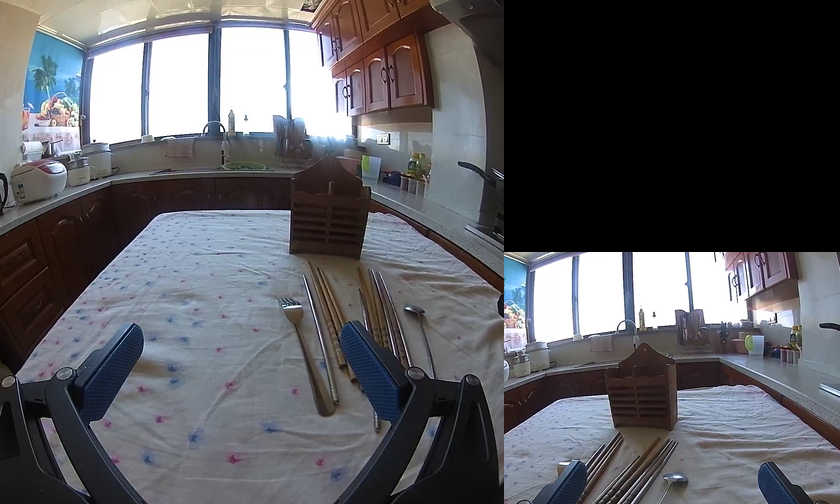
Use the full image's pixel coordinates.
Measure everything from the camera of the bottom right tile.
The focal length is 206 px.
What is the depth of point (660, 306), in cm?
202.0
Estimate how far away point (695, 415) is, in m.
0.505
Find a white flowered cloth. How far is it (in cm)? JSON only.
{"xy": [734, 451], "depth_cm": 32.9}
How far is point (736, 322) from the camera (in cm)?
195.2
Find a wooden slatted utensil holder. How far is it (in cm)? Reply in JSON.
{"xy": [643, 394], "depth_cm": 43.0}
